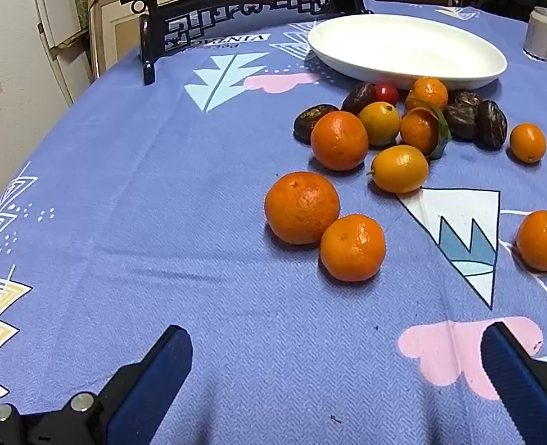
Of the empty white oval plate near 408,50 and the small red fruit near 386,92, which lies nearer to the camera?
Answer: The small red fruit.
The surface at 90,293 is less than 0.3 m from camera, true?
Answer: Yes.
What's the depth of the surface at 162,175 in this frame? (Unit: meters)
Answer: Around 0.29 m.
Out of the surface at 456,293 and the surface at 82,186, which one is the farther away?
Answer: The surface at 82,186.
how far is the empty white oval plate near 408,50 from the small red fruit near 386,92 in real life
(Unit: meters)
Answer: Around 0.18 m.
